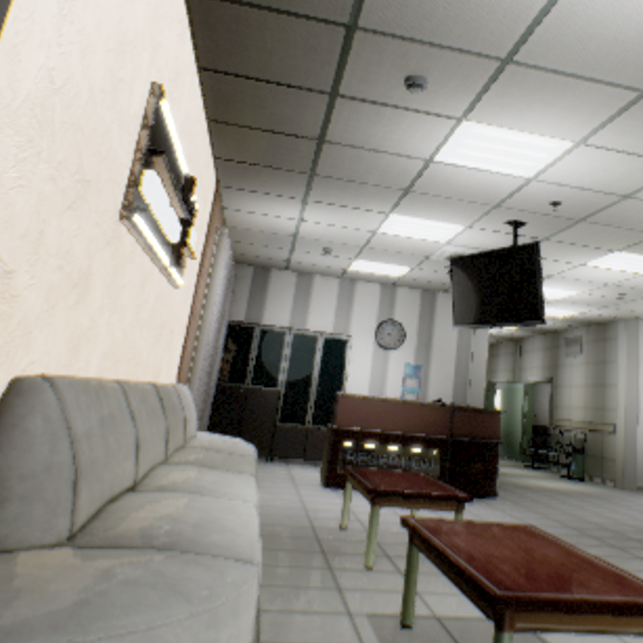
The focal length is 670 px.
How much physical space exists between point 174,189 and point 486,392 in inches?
733

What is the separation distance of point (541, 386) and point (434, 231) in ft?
39.7

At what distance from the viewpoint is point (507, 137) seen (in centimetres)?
511

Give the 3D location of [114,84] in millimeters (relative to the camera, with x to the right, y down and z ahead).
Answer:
(-868, -1025, 2896)

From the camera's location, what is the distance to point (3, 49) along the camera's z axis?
1830mm

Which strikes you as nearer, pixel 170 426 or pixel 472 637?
pixel 472 637

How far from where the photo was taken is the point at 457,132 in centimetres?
519

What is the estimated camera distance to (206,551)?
97.1 inches

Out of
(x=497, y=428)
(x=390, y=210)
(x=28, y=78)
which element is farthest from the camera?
(x=497, y=428)

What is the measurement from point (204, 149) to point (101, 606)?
15.9ft

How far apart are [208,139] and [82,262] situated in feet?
11.5

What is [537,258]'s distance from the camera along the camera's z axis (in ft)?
21.8

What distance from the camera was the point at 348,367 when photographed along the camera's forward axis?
12738 mm

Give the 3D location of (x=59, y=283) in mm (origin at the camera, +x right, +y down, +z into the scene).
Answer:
(-980, -176, 2789)

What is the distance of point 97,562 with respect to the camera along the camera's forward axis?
6.71 ft

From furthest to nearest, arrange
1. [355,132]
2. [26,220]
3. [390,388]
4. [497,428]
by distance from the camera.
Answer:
1. [390,388]
2. [497,428]
3. [355,132]
4. [26,220]

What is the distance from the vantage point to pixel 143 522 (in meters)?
2.68

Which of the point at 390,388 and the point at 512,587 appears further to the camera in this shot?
the point at 390,388

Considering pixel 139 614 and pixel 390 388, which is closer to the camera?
pixel 139 614

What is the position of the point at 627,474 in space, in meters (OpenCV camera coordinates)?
(5.99, 2.92, 12.99)

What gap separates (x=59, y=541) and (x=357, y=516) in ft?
17.4

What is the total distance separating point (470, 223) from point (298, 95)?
11.4 ft

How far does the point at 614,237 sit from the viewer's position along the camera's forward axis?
296 inches
